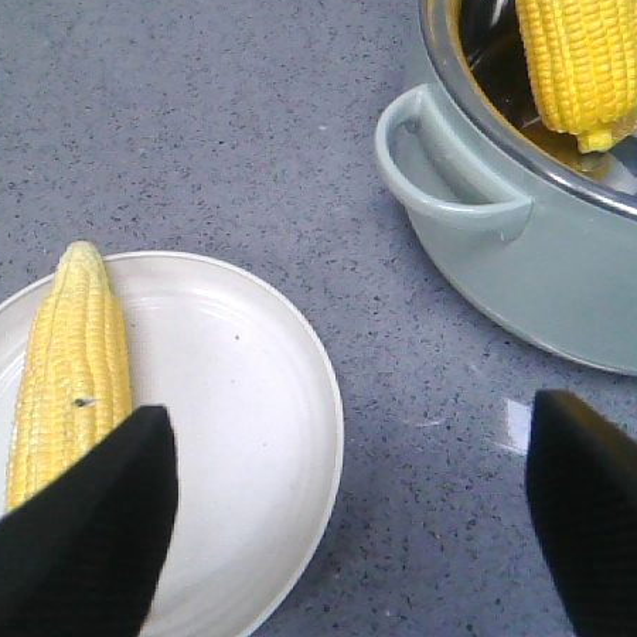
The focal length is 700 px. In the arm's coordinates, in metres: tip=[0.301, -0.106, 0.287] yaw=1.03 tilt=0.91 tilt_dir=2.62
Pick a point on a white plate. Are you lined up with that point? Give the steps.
White plate: pixel (227, 353)
Going straight down, the gripper lands at: (348, 591)
Offset right in the picture ≈ -0.062 m
Offset up in the picture ≈ 0.109 m
Picture right, in the arm's axes = (cos(yaw), sin(yaw)) = (cos(1.03), sin(1.03)) = (0.515, 0.857)
Picture up, in the arm's axes = (-sin(yaw), cos(yaw)) = (-0.857, 0.515)
Move = offset right × picture right + offset up × picture up = -0.062 × (0.515, 0.857) + 0.109 × (-0.857, 0.515) = (-0.125, 0.003) m
Target = tip + move = (0.301, -0.106) + (-0.125, 0.003) = (0.176, -0.103) m
Distance to move = √((-0.125)² + 0.003²) = 0.125 m
Lined up (within 0.02 m)? 0.125 ≥ 0.02, so no
